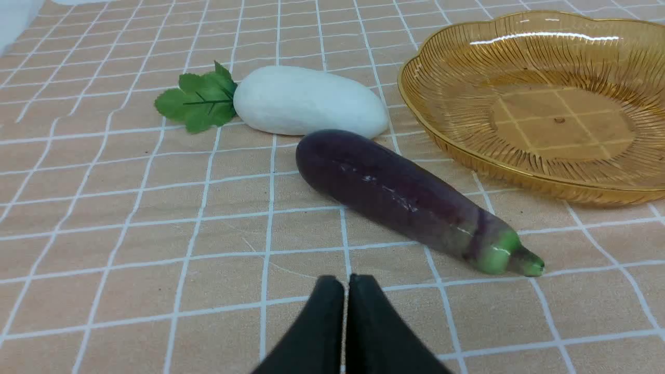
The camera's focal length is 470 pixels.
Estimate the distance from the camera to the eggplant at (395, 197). approx. 27cm
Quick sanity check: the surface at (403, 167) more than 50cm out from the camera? no
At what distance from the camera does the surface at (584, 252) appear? approx. 27cm
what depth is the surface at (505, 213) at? approx. 29cm
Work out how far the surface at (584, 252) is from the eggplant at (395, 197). approx. 11cm
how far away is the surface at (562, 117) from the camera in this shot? approx. 37cm
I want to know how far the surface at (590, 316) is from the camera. approx. 24cm
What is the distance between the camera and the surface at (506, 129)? approx. 36cm
